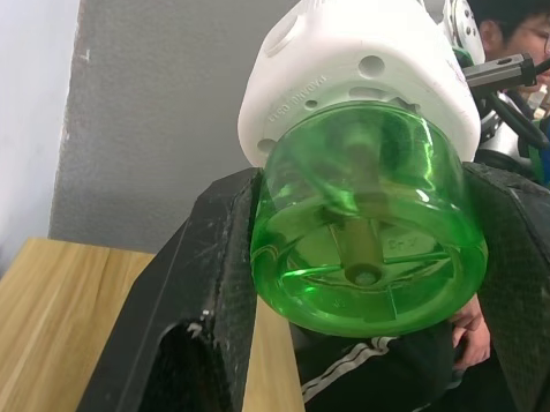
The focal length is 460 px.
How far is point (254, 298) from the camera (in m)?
0.084
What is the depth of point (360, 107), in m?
0.094
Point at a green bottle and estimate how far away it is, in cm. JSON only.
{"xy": [367, 242], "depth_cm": 7.9}
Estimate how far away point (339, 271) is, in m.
0.083
